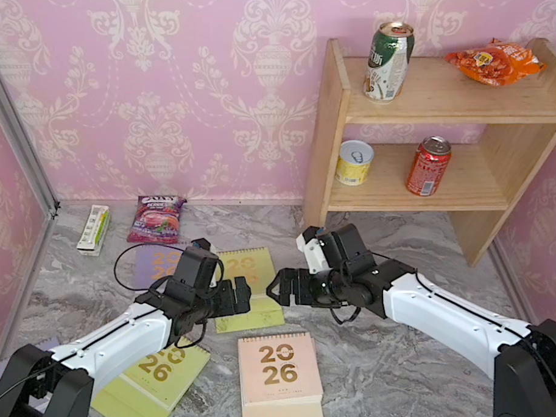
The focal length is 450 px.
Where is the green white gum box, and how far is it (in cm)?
(92, 237), 109.5 cm
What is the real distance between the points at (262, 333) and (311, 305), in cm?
22.5
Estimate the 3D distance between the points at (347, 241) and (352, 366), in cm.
35.3
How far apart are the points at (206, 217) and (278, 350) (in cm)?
44.0
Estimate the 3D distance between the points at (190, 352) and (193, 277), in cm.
29.7
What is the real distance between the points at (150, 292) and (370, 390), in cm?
50.3
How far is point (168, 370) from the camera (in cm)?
91.6
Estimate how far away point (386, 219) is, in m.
1.197
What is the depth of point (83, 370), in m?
0.483
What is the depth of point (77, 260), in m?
1.110
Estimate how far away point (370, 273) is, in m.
0.666
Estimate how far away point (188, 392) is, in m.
0.903
